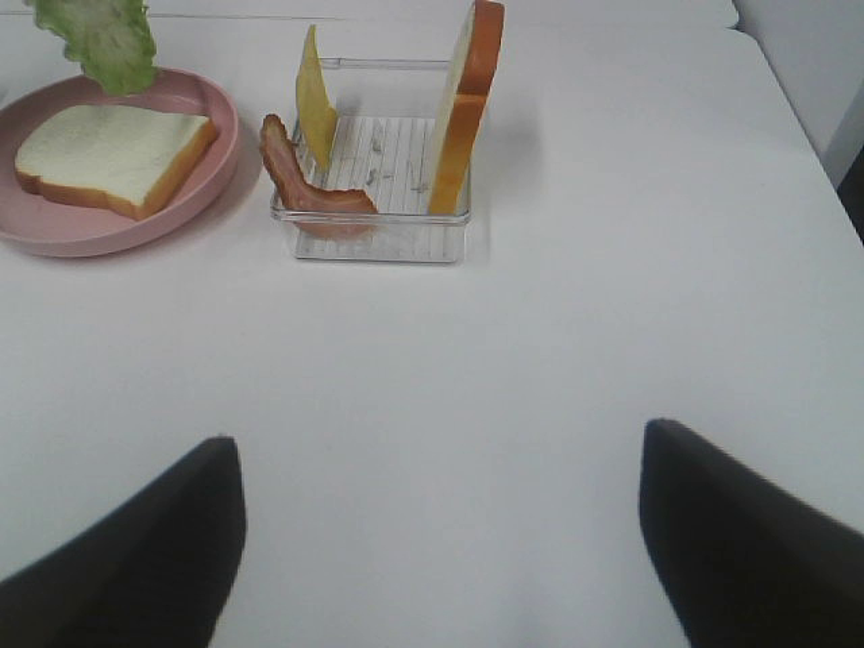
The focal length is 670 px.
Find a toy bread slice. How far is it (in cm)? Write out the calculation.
Pixel: (118, 158)
Endpoints: (21, 147), (190, 170)
Size in the image = √((190 - 21)² + (170 - 147)²) = 171 px
Real size ≈ 13.0 cm
Distance = focal length · real size / size in the image = 670 · 13.0 / 171 = 50.9 cm
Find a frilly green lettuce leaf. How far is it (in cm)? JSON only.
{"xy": [105, 34], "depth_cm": 47.0}
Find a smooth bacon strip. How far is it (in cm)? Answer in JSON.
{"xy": [299, 195], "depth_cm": 44.9}
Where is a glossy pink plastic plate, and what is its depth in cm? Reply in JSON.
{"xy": [37, 226], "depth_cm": 49.1}
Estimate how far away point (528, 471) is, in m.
0.368
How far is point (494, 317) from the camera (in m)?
0.437
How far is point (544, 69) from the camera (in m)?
0.622
